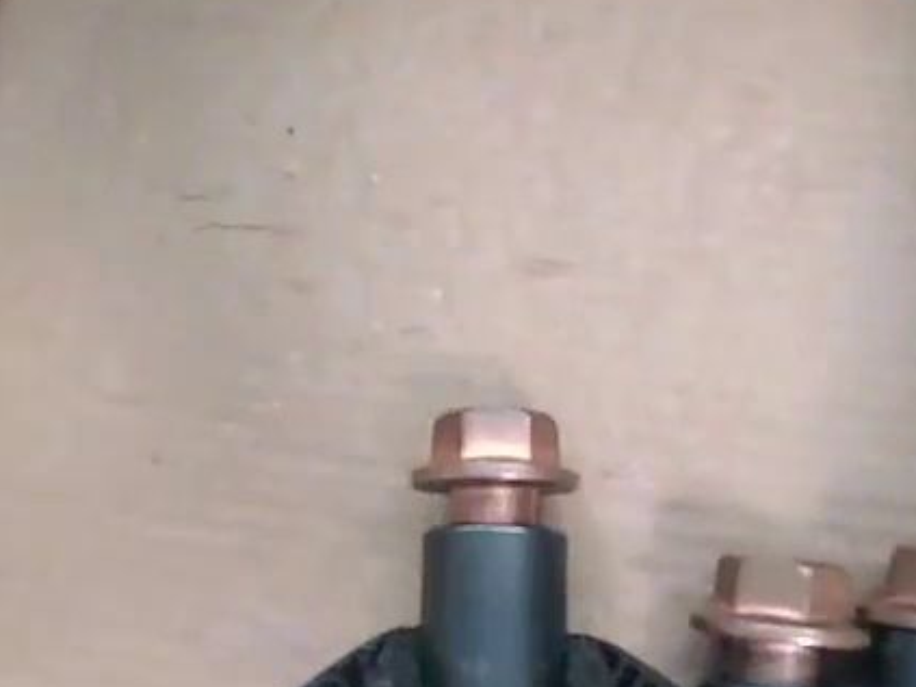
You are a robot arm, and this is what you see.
If this photo were mirrored horizontally, would the copper bolt at (780, 614) appear to the right or left of the copper-coloured hex-head bolt at (494, 456)?
Options: left | right
left

To remove the part of the box at (841, 256) from the shot by discarding one half, right or left, which half goes?
Options: right | left
right

Would pushing the copper-coloured hex-head bolt at (494, 456) to the left, as seen from the camera, move it toward the copper bolt at (780, 614)?
Options: yes | no
no

If this photo were placed immediately to the right of another photo, would the box at (841, 256) be closer to the join than to this photo's outer edge?
Options: no | yes
no

